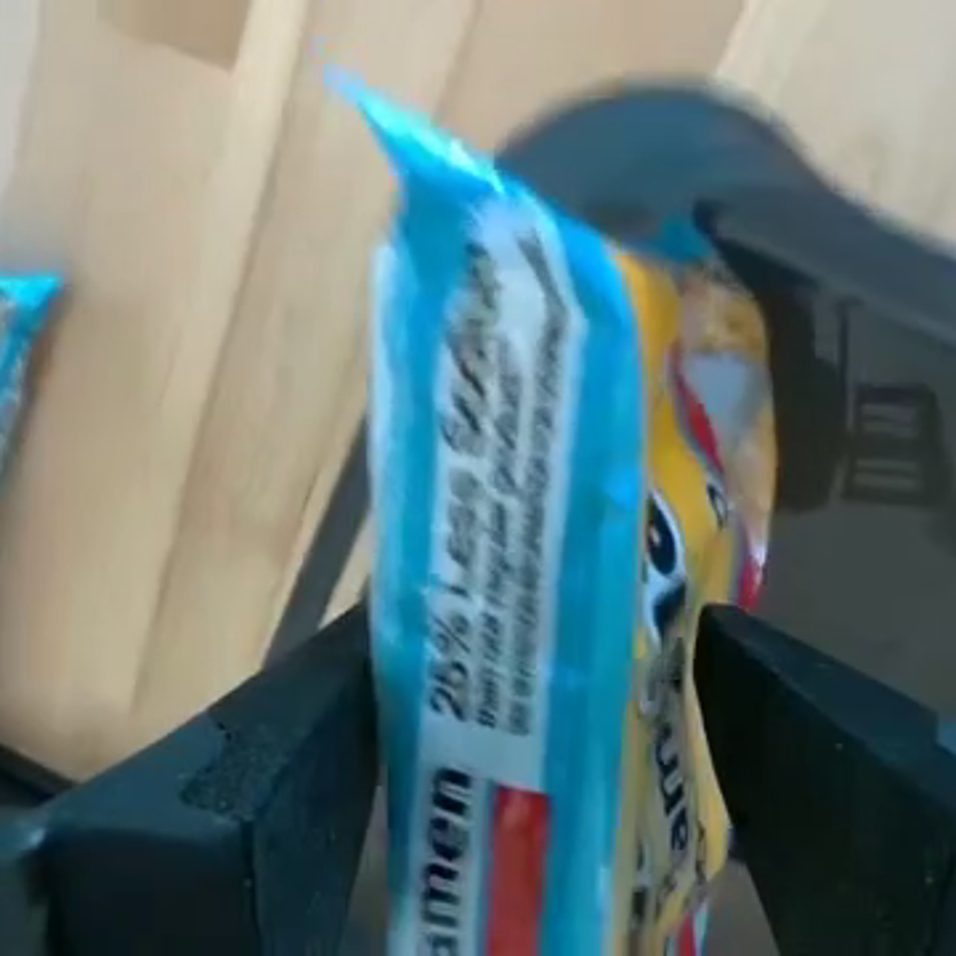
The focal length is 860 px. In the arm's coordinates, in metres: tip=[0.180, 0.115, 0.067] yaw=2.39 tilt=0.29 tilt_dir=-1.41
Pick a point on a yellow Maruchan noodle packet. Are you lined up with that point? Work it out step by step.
Yellow Maruchan noodle packet: pixel (516, 479)
Where the gripper would land: (538, 636)
Gap right in the image ~ 0.002 m
Gap up in the image ~ 0.025 m
Image right, in the arm's axes = (cos(yaw), sin(yaw)) = (cos(2.39), sin(2.39)) = (-0.731, 0.683)
Image up, in the arm's axes = (-sin(yaw), cos(yaw)) = (-0.683, -0.731)
Move = gap right * image right + gap up * image up = 0.002 * (-0.731, 0.683) + 0.025 * (-0.683, -0.731) = (-0.019, -0.017) m
New position = tip + move = (0.180, 0.115) + (-0.019, -0.017) = (0.161, 0.098) m
Distance to move = sqrt((-0.019)**2 + (-0.017)**2) = 0.025 m
Lined up (within 0.02 m)? 0.025 >= 0.02, so no
